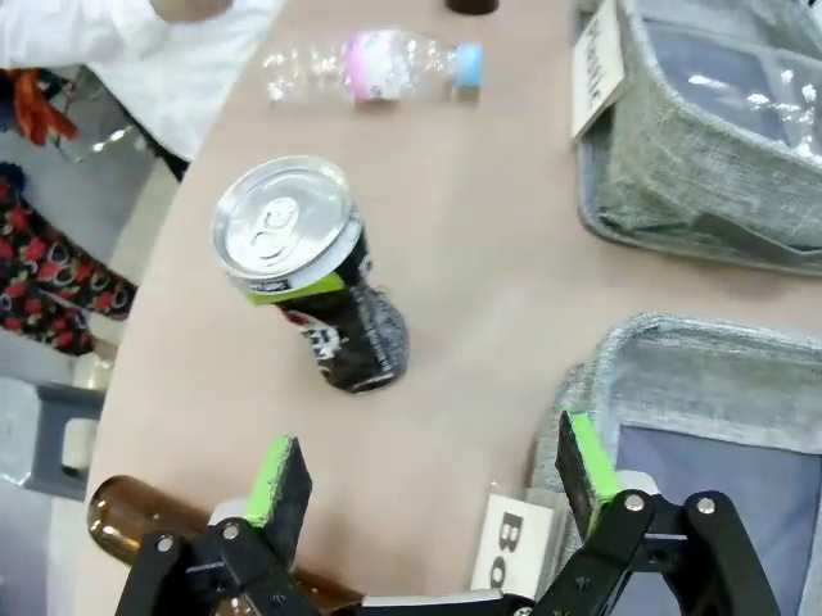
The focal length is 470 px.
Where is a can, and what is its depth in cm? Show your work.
Pixel: (289, 230)
Opposite edges: (254, 303), (369, 256)
Size in pixels = sqrt((369 - 254)**2 + (303 - 256)**2) = 124 px
Physical size ~ 4.4 cm
Distance from the camera = focal length * physical size / size in pixels = 470 * 4.4 / 124 = 16.7 cm
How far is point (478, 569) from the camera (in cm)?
21.7
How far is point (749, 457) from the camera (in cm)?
21.3
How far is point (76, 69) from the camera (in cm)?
55.0
